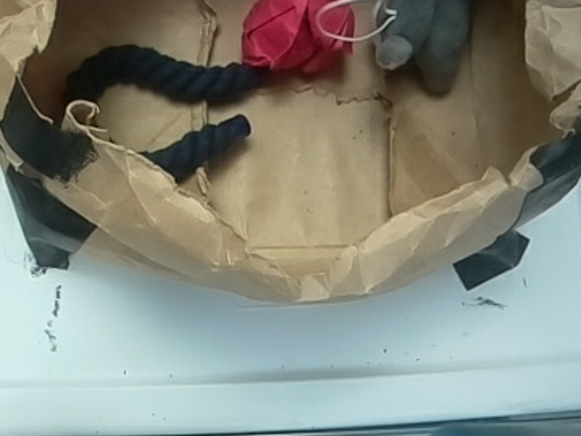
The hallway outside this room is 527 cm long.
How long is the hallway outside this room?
The hallway outside this room is 527 cm long.

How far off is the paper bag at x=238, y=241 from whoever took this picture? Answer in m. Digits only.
0.169

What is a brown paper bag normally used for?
Carrying or holding items

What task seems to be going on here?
Putting items into or taking them out of a bag

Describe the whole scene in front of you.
An open, crumpled brown paper bag sits on a white surface, with black tape at its sides. Inside it are a dark twisted rope, a crumpled red object, and a soft-looking grey object next to a thin white loop.

